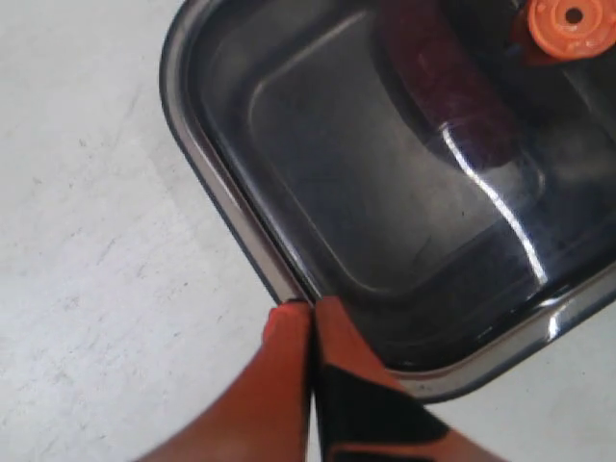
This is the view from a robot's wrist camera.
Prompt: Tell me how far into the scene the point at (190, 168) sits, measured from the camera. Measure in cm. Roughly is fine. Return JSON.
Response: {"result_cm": 23}

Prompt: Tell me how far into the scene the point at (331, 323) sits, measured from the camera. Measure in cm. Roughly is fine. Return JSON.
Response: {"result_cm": 10}

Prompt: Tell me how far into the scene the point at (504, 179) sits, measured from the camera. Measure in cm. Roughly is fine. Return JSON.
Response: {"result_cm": 22}

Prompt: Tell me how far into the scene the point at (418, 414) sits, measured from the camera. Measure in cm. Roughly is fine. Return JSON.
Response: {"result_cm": 7}

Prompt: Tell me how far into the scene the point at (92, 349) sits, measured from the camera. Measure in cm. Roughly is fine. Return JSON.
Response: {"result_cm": 23}

